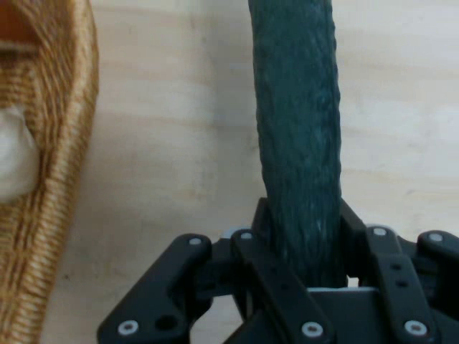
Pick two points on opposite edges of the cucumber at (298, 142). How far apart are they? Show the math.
Actual size ≈ 3.2 cm
Endpoints: (259, 145), (340, 140)
Apparent size = √((340 - 259)² + (145 - 140)²) = 81 px
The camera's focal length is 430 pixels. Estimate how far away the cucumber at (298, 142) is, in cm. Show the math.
Distance from the camera = focal length × actual size / apparent size = 430 × 3.2 / 81 = 17.0 cm
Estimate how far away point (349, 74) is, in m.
0.287
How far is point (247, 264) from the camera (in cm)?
12.6
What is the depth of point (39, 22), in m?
0.247
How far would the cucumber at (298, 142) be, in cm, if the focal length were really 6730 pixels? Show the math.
Distance from the camera = focal length × actual size / apparent size = 6730 × 3.2 / 81 = 265.9 cm
